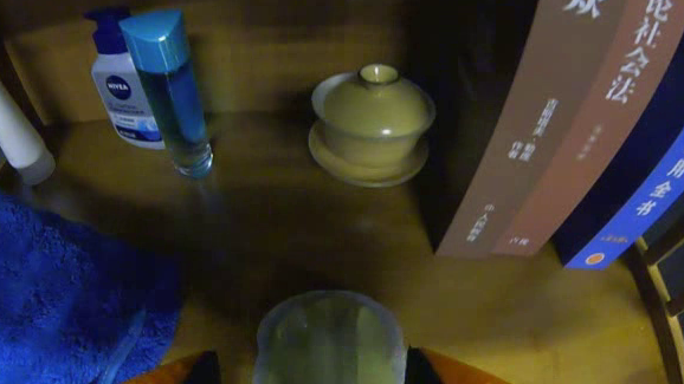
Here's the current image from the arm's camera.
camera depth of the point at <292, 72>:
30.0 centimetres.
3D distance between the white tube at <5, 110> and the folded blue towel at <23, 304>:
18.5 centimetres.
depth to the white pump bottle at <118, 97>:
24.8 centimetres.
